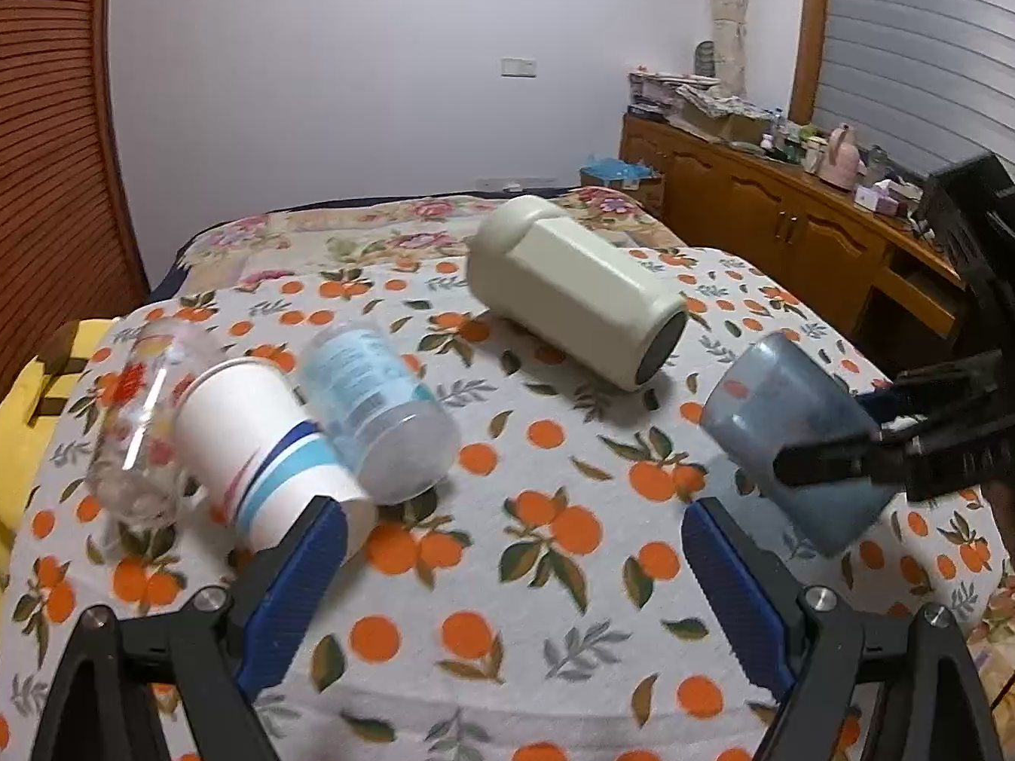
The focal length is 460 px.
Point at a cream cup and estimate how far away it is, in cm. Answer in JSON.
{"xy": [574, 290], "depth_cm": 26.6}
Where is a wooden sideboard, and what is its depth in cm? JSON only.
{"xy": [785, 207], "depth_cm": 133.0}
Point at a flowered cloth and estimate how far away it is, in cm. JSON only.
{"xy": [408, 230], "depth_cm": 115.6}
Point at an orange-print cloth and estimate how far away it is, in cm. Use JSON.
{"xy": [521, 629], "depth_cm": 16.8}
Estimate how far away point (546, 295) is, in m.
0.277
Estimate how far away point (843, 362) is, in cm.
34.9
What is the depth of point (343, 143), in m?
1.784
